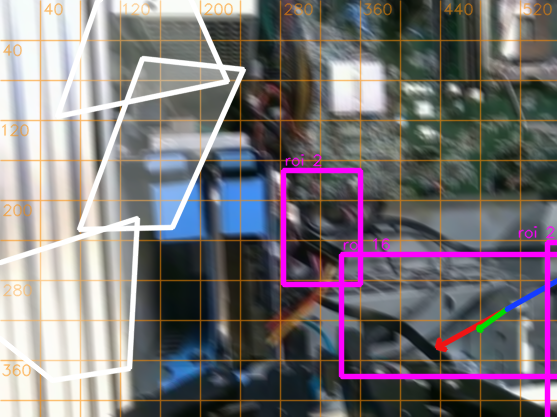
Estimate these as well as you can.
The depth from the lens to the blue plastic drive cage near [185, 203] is 19.0 cm.
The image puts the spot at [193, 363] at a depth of 20.9 cm.
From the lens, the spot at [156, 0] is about 18.0 cm away.
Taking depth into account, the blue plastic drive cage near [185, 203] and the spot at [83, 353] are 23.2 cm apart.
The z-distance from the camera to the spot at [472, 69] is 33.4 cm.
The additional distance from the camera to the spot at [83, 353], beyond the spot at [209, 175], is 14.4 cm.
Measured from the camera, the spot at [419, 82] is 34.1 cm away.
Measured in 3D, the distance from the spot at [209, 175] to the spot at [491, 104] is 27.2 cm.
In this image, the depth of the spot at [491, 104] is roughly 34.7 cm.
